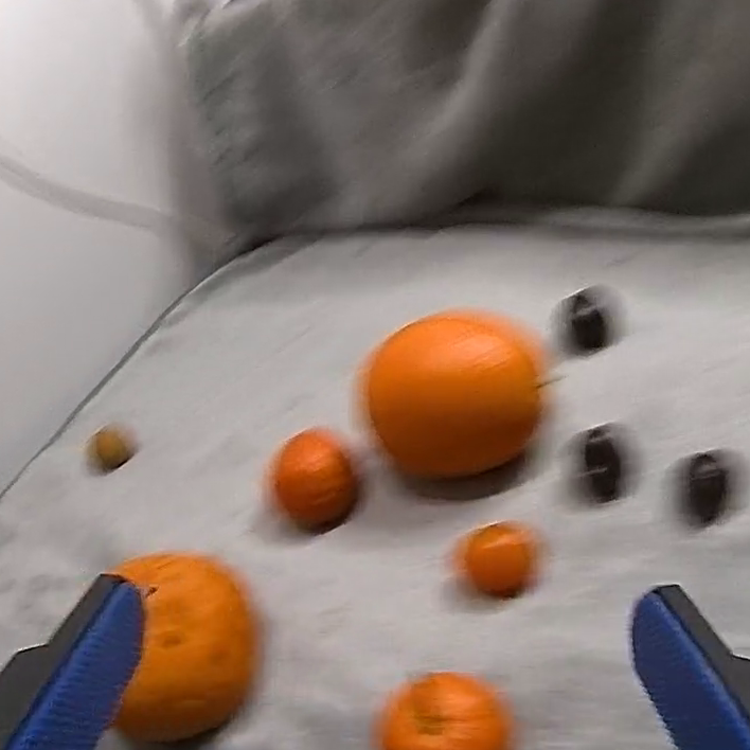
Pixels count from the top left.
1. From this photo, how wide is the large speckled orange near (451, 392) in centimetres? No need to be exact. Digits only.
7
